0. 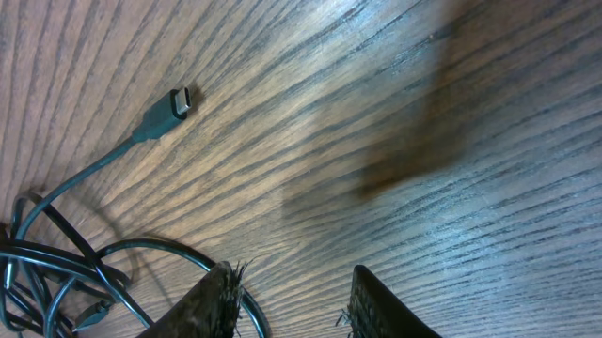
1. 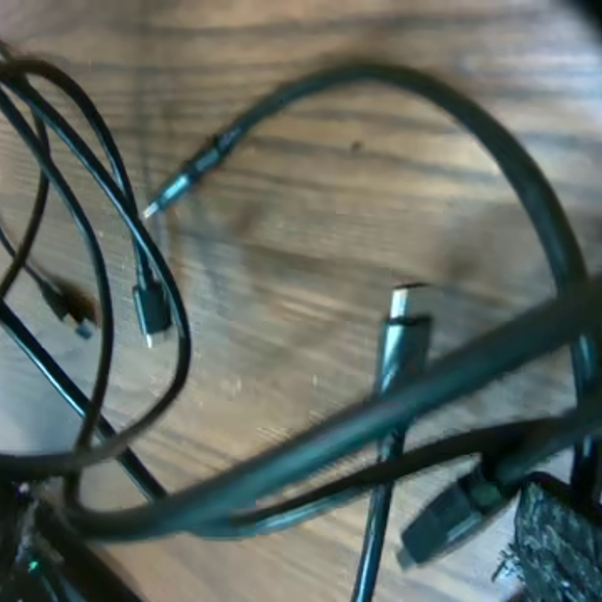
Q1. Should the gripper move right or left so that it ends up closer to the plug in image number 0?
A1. Left

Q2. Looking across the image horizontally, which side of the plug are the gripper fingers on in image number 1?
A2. Right

